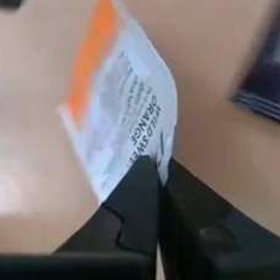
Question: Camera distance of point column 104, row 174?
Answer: approximately 13.4 centimeters

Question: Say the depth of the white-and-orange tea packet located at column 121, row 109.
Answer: approximately 12.7 centimeters

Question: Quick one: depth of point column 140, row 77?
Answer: approximately 12.0 centimeters

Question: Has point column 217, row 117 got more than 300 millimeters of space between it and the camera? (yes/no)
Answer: no

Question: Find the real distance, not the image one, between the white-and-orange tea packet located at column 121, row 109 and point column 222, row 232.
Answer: approximately 6.8 centimeters

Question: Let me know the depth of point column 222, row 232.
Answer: approximately 6.8 centimeters

